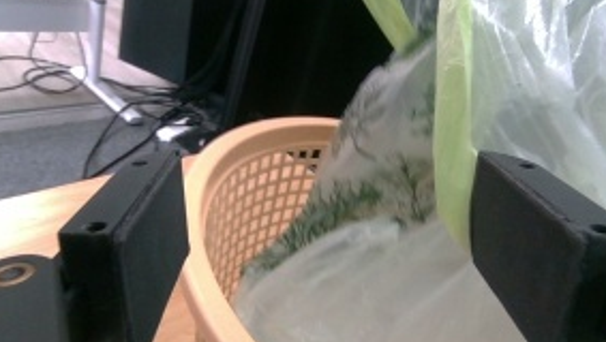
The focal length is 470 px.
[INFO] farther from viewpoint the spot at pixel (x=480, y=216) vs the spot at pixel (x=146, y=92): spot at pixel (x=146, y=92)
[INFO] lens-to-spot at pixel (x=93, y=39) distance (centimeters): 206
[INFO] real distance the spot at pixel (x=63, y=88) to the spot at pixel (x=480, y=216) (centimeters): 225
